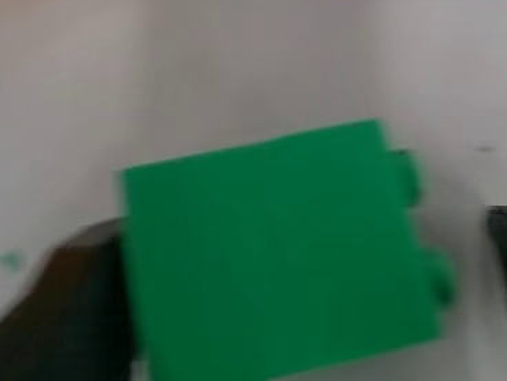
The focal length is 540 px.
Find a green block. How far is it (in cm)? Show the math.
Position in the image: (283, 254)
Endpoints: (128, 289), (414, 231)
Size in the image = sqrt((414 - 128)^2 + (289 - 231)^2) = 292 px
Real size: about 4.4 cm
Depth = focal length * real size / size in the image = 540 * 4.4 / 292 = 8.1 cm
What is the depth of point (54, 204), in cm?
10.6
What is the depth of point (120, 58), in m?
0.12
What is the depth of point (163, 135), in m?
0.11
